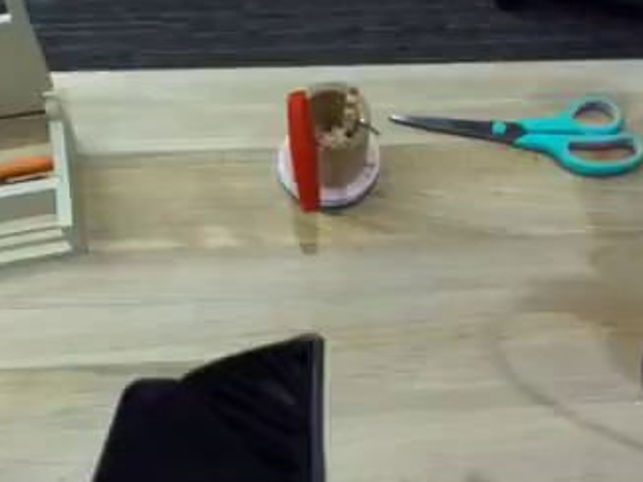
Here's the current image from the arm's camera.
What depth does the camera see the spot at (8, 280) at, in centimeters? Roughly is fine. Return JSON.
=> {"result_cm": 53}
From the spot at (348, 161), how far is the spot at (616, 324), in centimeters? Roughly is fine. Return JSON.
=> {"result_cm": 23}
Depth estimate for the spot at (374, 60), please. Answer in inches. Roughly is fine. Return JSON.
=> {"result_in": 71}
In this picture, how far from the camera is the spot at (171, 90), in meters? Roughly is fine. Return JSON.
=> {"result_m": 0.62}
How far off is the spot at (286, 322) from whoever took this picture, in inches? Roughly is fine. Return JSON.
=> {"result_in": 20}
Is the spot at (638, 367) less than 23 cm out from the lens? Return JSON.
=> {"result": false}
